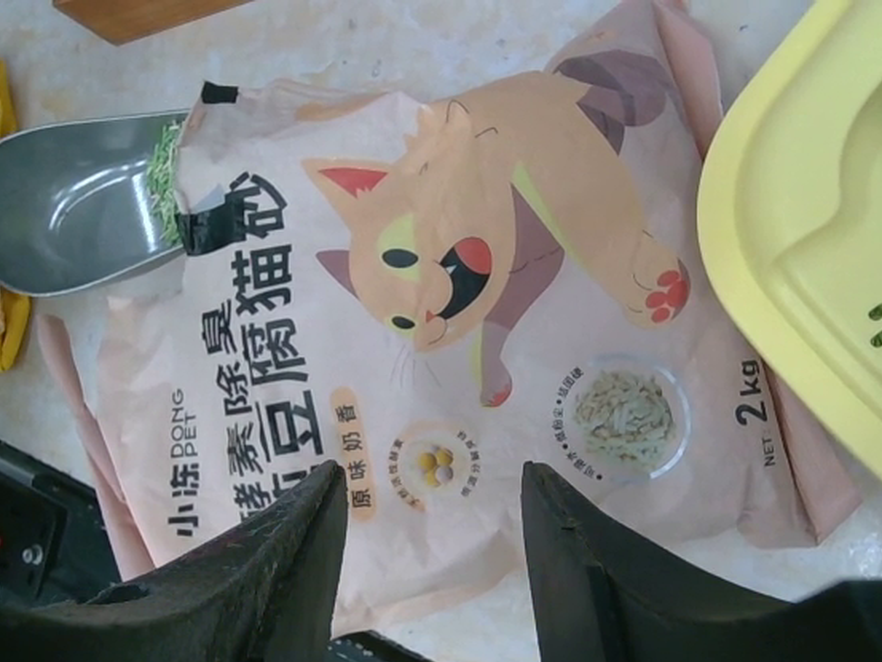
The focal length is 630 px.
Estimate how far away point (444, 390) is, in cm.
25.2
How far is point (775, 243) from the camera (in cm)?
18.6
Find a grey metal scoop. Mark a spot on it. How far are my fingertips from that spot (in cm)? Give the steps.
Where the fingertips would meet: pixel (437, 473), depth ≈ 14.9 cm
Grey metal scoop: pixel (55, 206), depth ≈ 32.0 cm
Forward = object depth - fingertip depth = 32.0 - 14.9 = 17.1 cm
Right of the fingertips ≈ -20.2 cm
Down from the fingertips ≈ -11.4 cm
Straight-line distance = sqrt(forward^2 + right^2 + down^2) = sqrt(17.1^2 + (-20.2)^2 + (-11.4)^2) = 28.8 cm
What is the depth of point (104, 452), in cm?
29.2
